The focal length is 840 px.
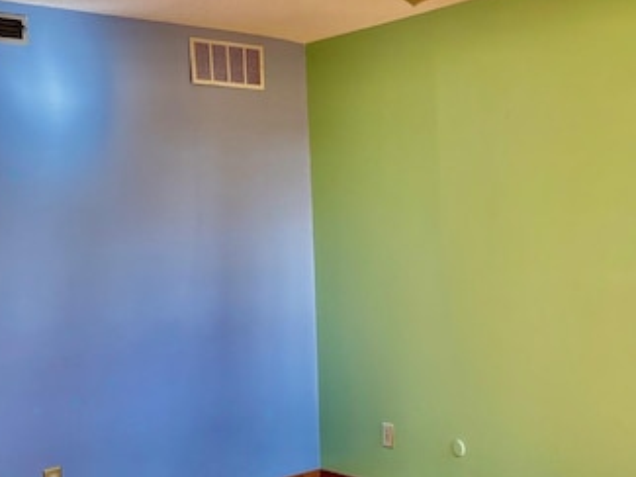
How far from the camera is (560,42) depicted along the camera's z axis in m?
3.60

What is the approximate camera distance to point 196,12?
4242 millimetres

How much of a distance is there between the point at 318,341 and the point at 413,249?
0.96 m

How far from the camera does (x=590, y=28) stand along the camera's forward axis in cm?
347

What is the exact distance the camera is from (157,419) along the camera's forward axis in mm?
4459

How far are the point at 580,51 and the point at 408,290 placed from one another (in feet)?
5.09

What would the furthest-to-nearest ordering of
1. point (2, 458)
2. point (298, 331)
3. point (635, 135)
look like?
1. point (298, 331)
2. point (2, 458)
3. point (635, 135)

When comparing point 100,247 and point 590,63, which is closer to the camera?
point 590,63

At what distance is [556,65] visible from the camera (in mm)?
3621

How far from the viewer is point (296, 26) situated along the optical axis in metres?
4.55

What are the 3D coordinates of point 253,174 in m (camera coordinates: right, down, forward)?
(-0.35, -0.36, 4.78)

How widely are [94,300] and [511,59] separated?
231 centimetres

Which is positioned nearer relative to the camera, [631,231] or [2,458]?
[631,231]

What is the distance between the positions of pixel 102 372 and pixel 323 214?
146cm

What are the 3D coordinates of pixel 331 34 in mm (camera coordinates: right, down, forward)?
(80, -1157, 4726)

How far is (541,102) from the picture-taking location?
3.70 metres

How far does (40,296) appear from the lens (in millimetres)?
4125

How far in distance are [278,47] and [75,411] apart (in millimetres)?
2216

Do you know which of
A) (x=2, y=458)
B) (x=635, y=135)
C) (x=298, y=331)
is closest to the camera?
(x=635, y=135)

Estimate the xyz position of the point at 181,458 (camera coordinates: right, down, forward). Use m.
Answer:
(-0.69, 1.13, 4.53)

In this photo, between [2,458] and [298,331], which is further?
[298,331]

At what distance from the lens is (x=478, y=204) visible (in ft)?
13.2

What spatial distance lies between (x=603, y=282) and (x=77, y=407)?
99.6 inches
